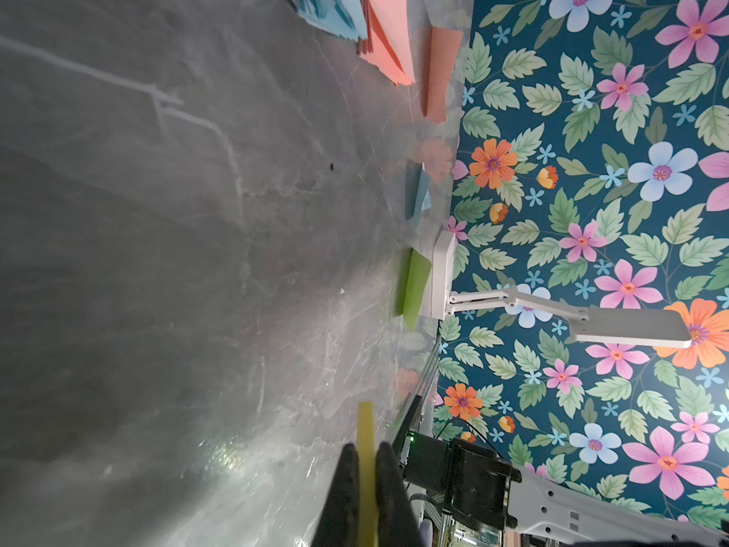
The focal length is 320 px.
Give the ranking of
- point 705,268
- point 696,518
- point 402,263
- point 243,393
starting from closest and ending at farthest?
1. point 243,393
2. point 402,263
3. point 705,268
4. point 696,518

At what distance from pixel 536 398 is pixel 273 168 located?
0.75 m

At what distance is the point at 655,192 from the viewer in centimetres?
54.0

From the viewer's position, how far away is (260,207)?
137 millimetres

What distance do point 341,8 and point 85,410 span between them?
0.17m

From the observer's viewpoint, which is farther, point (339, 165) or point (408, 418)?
point (408, 418)

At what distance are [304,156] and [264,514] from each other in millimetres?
178

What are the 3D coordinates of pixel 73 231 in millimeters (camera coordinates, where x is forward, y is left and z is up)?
(80, 71, 10)

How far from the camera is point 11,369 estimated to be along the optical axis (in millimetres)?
72

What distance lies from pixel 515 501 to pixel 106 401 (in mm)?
424

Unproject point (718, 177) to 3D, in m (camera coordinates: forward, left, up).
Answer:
(0.503, -0.575, 0.146)

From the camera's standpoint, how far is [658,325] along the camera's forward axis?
1.471 feet

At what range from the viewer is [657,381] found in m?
0.59

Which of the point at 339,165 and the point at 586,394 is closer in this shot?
the point at 339,165

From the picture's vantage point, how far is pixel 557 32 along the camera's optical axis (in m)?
0.55

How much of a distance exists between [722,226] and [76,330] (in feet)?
2.62

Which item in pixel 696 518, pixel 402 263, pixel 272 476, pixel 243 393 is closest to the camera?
pixel 243 393

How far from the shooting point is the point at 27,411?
2.98 inches

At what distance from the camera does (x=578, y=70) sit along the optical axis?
1.792ft

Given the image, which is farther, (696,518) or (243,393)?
(696,518)

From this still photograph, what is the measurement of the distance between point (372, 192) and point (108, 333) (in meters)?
0.19

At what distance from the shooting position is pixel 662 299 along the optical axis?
0.57 metres

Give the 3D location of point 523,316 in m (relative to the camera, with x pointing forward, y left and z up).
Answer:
(0.668, -0.339, -0.087)
